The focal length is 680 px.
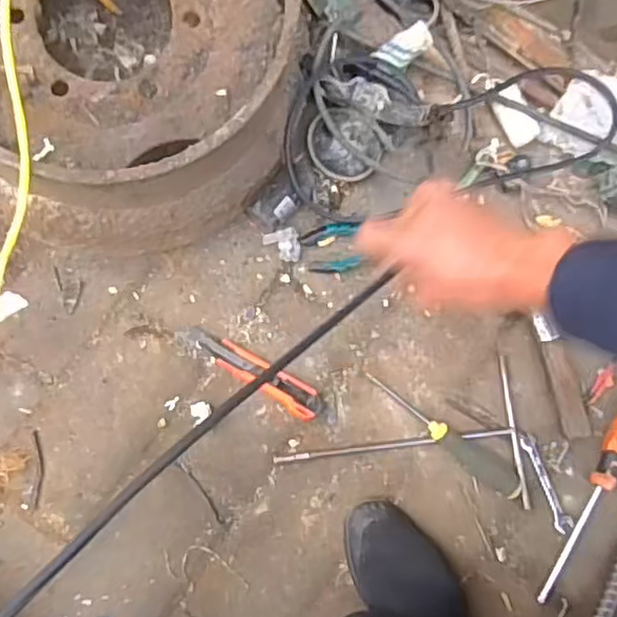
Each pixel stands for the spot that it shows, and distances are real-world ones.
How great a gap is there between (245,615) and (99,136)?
0.534 meters

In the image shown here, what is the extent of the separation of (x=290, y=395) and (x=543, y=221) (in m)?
0.373

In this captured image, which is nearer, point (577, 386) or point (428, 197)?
point (428, 197)

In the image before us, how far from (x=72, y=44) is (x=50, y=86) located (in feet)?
0.486

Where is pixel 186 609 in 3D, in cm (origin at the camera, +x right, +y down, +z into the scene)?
(-13.6, 33.6, 72.3)

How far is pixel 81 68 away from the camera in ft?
2.698

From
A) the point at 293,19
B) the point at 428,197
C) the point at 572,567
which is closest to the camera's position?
the point at 428,197

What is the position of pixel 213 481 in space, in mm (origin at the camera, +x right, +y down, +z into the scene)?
(-108, 197, 751)

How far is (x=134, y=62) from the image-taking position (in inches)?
32.47

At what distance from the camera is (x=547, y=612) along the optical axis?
0.765m

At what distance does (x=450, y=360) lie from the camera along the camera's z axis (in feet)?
2.656

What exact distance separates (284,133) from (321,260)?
14.8 cm

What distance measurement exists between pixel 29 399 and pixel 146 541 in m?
0.208

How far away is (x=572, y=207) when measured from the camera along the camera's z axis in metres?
0.861

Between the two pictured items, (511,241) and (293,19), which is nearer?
(511,241)

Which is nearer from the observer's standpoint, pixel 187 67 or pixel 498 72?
pixel 187 67

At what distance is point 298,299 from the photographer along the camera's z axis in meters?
0.800

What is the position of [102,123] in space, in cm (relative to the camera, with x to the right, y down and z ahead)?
(-21.0, -18.5, 69.4)

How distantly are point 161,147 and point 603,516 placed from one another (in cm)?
63.2

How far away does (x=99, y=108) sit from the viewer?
0.699 meters

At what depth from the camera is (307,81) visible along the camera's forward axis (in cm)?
77.2

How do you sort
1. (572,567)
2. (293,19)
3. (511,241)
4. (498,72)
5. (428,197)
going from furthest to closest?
(498,72) > (572,567) > (293,19) > (428,197) > (511,241)

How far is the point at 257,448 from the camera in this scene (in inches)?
30.07
